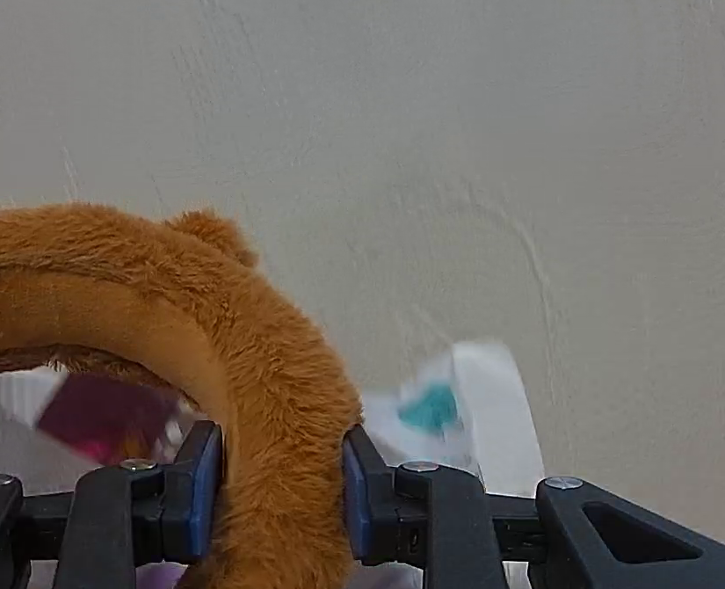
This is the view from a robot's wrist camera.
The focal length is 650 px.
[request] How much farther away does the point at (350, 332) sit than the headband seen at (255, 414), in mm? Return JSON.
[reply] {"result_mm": 261}
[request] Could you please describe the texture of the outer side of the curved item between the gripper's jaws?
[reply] Fluffy, fur-like pile
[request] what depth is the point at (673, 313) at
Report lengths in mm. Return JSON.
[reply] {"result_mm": 317}
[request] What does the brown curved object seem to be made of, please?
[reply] It seems to be made of soft, plush fabric.
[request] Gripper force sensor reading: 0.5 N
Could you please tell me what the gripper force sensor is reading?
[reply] The gripper force sensor is reading 0.5 N.
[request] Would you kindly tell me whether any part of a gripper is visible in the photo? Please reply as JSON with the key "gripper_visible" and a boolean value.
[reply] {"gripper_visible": true}
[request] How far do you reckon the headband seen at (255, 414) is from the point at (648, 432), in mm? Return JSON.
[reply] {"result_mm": 259}
